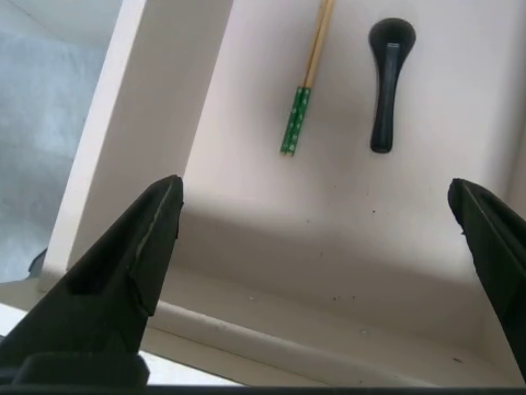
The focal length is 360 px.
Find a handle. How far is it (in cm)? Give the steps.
Location: (382, 132)
Opposite edges: (380, 153), (389, 42)
Apparent span = √((389 − 380)² + (153 − 42)²) = 111 px
Real span ≈ 11.3 cm
Depth = focal length × real span ÷ apparent span = 360 × 11.3 ÷ 111 = 36.6 cm
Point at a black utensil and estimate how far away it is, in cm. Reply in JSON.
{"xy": [392, 34], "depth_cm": 36.4}
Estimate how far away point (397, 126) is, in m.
0.383
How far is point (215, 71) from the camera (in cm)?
39.9
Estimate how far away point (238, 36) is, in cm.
40.1
